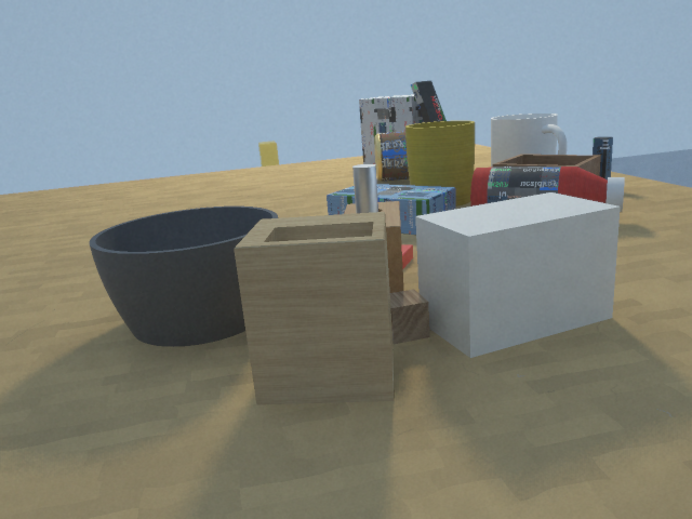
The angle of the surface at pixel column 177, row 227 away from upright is 5°.
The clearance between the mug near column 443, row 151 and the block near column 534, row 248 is 25 centimeters.
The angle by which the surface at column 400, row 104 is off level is 90°.
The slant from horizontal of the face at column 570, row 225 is 90°.
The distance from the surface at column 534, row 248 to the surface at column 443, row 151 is 32 centimeters.
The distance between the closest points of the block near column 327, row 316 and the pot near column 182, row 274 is 3 centimeters.
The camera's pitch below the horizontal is 17°.
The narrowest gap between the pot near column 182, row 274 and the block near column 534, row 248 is 8 centimeters.
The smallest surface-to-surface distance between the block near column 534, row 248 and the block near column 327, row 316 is 3 centimeters.
